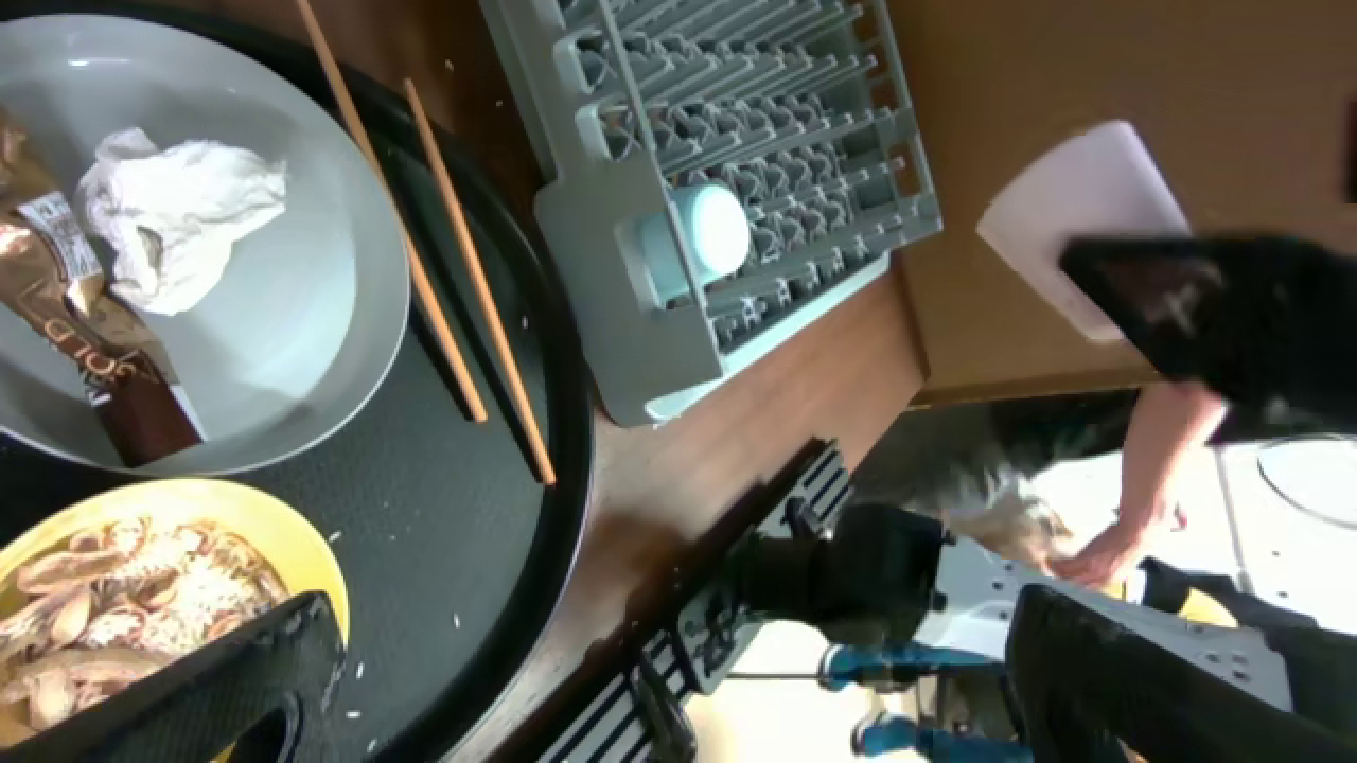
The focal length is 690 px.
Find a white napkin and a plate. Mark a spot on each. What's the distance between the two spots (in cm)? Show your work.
White napkin: pixel (172, 202), depth ≈ 26.1 cm
Plate: pixel (285, 346), depth ≈ 32.2 cm
Difference in the image plane ≈ 5.3 cm
Depth difference = 32.2 − 26.1 = 6.1 cm
Distance = √(difference in the image plane² + depth difference²) = √(5.3² + 6.1²) = 8.1 cm
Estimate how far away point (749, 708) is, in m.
0.538
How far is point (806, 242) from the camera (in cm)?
71.1
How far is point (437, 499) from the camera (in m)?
0.372
